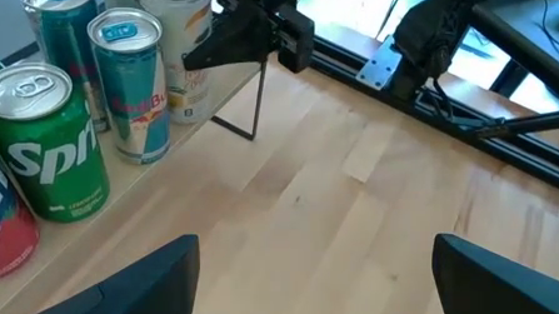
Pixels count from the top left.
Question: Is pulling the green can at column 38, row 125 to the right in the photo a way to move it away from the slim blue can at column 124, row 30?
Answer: No.

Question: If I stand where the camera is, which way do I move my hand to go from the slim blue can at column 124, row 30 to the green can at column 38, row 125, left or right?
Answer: Left.

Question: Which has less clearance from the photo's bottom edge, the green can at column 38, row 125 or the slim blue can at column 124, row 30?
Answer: The green can.

